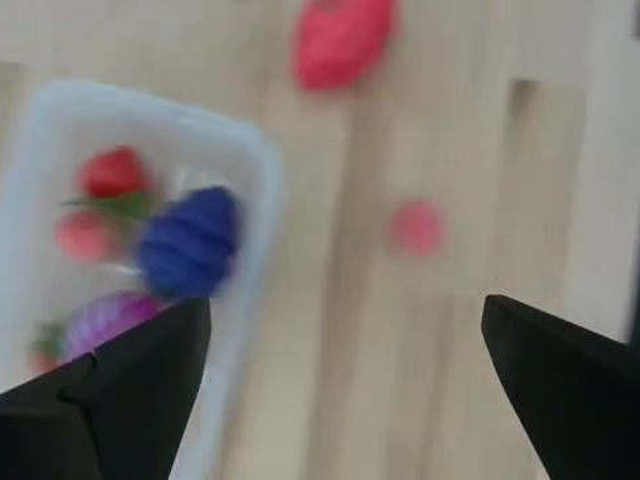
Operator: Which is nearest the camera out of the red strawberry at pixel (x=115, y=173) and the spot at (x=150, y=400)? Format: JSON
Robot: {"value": "spot at (x=150, y=400)"}
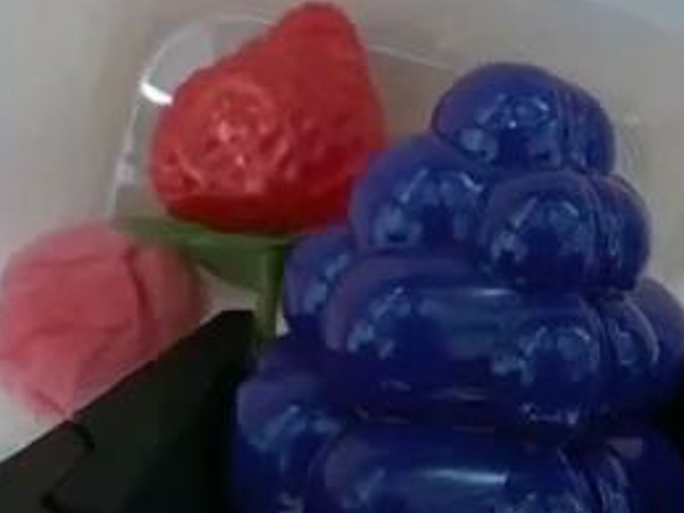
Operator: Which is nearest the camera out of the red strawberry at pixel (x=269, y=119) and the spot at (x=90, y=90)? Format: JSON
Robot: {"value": "red strawberry at pixel (x=269, y=119)"}
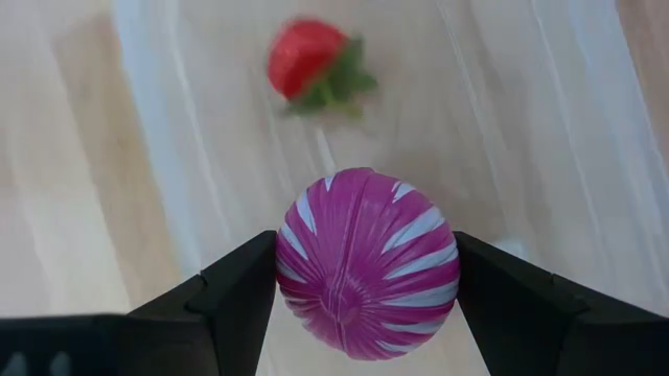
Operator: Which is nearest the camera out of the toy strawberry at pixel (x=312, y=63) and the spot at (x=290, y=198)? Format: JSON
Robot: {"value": "toy strawberry at pixel (x=312, y=63)"}
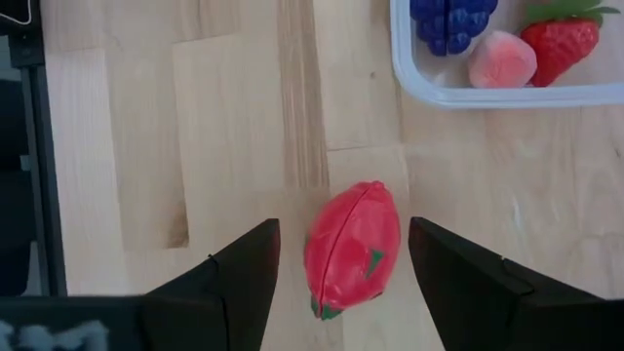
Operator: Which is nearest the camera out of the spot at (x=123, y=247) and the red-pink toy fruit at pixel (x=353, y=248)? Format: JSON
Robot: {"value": "red-pink toy fruit at pixel (x=353, y=248)"}
